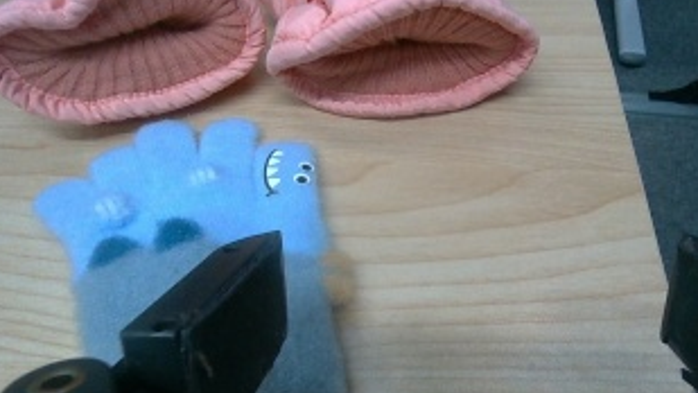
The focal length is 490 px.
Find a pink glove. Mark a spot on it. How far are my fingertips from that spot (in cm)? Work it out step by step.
Where the fingertips would meet: pixel (464, 267), depth ≈ 11.2 cm
Pink glove: pixel (400, 46), depth ≈ 18.6 cm
Ahead = object depth - fingertip depth = 18.6 - 11.2 = 7.4 cm
Right of the fingertips ≈ -1.8 cm
Down from the fingertips ≈ -8.0 cm
Total distance = √(ahead² + right² + down²) = √(7.4² + (-1.8)² + (-8.0)²) = 11.0 cm
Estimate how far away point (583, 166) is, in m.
0.176
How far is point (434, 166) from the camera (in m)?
0.178
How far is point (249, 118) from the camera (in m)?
0.200
